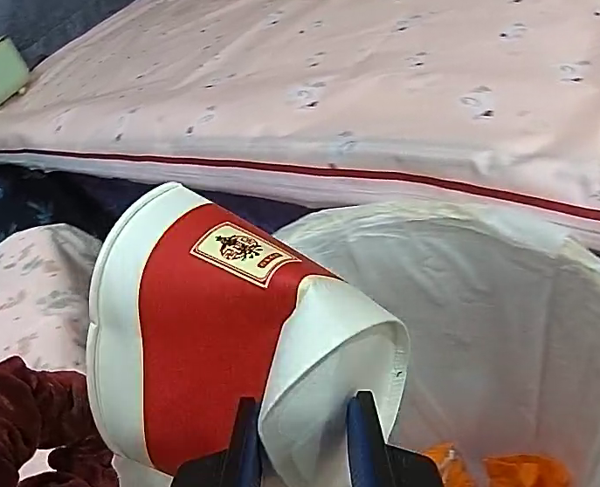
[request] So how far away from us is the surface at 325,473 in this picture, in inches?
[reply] 4.6 inches.
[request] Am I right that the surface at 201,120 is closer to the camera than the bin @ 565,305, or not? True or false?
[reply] False.
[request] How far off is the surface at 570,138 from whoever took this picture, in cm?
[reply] 24.6 centimeters.
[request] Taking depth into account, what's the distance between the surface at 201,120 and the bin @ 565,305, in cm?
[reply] 28.7 centimeters.
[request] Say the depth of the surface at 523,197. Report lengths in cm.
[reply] 24.2 centimeters.
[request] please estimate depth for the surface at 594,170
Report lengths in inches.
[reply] 8.8 inches.
